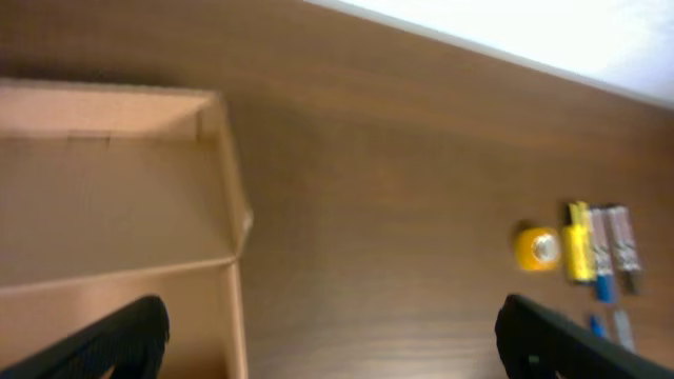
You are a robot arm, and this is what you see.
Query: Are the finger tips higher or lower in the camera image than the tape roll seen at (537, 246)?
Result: lower
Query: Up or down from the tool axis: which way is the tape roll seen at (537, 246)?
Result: down
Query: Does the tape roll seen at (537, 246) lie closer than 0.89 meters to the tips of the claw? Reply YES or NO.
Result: YES
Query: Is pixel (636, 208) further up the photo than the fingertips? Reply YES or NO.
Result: YES
